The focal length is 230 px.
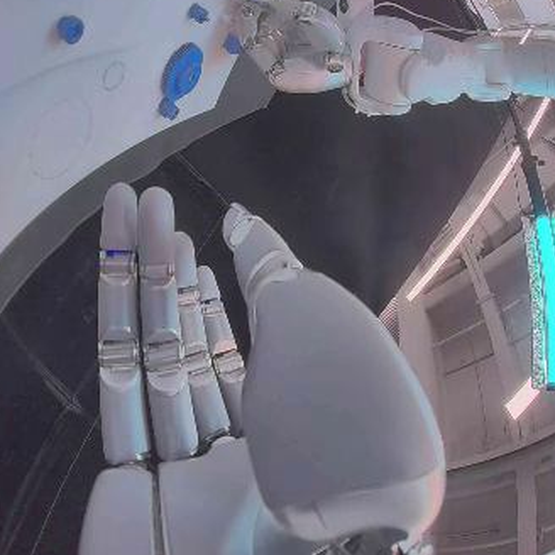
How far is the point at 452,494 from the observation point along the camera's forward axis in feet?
3.881

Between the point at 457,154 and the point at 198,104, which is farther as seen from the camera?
the point at 457,154

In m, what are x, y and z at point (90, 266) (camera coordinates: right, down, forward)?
(-0.619, -0.040, 0.611)

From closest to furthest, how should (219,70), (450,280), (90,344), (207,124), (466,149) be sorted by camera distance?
(219,70)
(207,124)
(90,344)
(466,149)
(450,280)

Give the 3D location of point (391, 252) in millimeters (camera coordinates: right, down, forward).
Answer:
(659, -121, 1229)

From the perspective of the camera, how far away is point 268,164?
1002 millimetres

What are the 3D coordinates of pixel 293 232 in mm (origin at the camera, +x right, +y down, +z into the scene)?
(81, -181, 1144)

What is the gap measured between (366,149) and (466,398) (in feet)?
8.065

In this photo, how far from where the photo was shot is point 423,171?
3.447ft

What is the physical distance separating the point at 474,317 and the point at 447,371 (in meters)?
0.637

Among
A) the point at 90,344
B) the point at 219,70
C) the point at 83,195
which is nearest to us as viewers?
the point at 83,195

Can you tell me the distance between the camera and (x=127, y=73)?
6.15 inches

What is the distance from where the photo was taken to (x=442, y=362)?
2255mm

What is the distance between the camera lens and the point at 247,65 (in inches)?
15.20

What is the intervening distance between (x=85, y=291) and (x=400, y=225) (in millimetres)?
1446

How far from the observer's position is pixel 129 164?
0.862 ft

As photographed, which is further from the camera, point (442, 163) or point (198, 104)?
point (442, 163)

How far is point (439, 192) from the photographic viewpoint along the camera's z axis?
3.590ft

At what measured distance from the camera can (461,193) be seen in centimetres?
108.7

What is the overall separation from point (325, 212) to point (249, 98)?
666 mm

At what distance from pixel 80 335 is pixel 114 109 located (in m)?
0.623

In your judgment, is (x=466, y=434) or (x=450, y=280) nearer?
(x=466, y=434)

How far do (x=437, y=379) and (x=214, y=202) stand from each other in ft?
8.922
